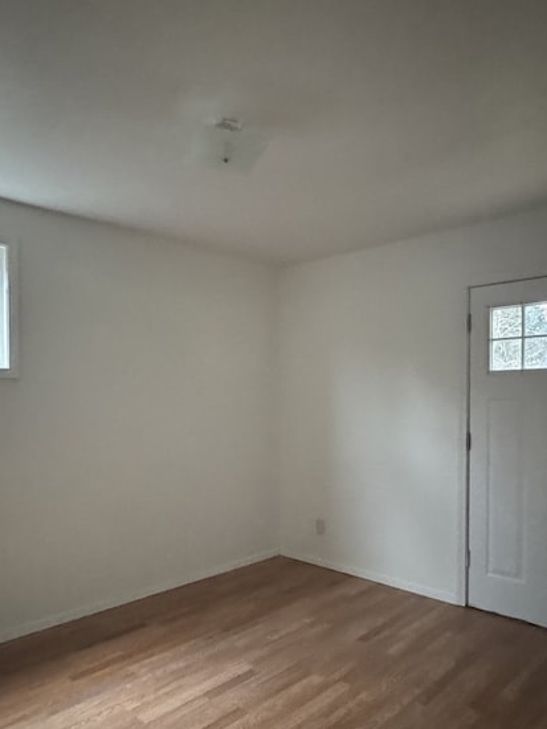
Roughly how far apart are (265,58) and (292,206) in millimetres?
1302

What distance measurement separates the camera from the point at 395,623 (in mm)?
3003

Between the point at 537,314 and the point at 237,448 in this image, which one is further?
the point at 237,448

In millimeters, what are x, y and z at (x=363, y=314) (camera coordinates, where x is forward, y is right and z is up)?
(3904, 659, 349)

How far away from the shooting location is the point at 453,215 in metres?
3.24

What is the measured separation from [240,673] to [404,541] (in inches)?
63.4

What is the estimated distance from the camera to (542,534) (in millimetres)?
3005

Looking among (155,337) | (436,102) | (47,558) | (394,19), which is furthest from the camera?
(155,337)

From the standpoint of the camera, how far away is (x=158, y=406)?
11.8ft

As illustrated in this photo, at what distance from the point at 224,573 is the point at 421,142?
317cm

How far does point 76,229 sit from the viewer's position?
10.6ft

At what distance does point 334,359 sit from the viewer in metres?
4.07

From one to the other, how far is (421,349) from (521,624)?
70.9 inches

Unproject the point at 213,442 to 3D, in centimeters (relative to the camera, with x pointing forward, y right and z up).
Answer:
(393, -46, -61)

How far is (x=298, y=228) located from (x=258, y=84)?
5.20 feet

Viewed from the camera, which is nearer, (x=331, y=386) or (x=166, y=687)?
(x=166, y=687)

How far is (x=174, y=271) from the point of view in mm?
3734

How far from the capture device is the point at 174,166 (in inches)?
99.6

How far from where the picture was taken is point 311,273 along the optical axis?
4.25 meters

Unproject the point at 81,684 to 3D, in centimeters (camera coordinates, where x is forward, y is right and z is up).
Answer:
(233, -92, -153)

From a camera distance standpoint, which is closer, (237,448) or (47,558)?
(47,558)

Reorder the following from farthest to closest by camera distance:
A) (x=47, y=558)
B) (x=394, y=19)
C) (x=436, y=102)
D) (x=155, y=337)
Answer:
(x=155, y=337) > (x=47, y=558) > (x=436, y=102) > (x=394, y=19)

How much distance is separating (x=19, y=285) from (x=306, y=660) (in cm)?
258
